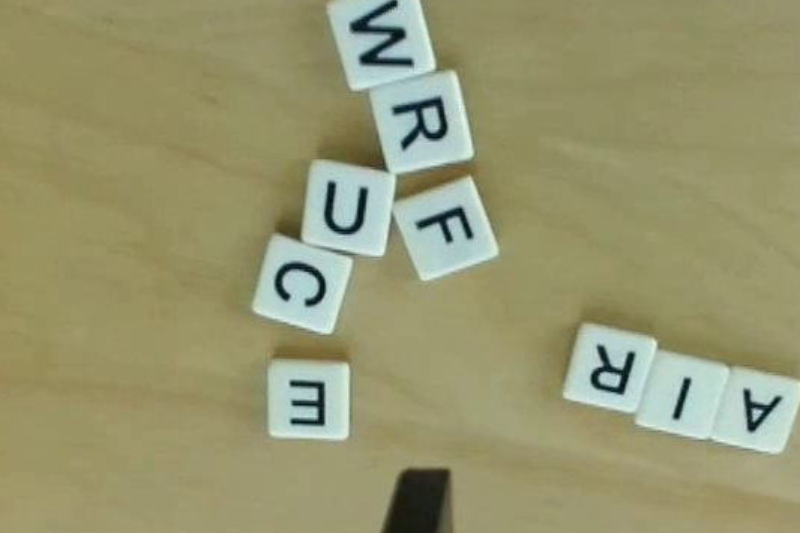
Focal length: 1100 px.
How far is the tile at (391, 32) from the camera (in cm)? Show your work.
Actual size ≈ 1.9 cm
Edges: (336, 47), (424, 24)
Size in the image = √((424 - 336)² + (47 - 24)²) = 91 px
Distance from the camera = focal length · actual size / size in the image = 1100 · 1.9 / 91 = 23.0 cm
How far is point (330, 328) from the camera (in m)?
0.250
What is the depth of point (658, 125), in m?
0.242
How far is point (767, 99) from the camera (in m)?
0.241
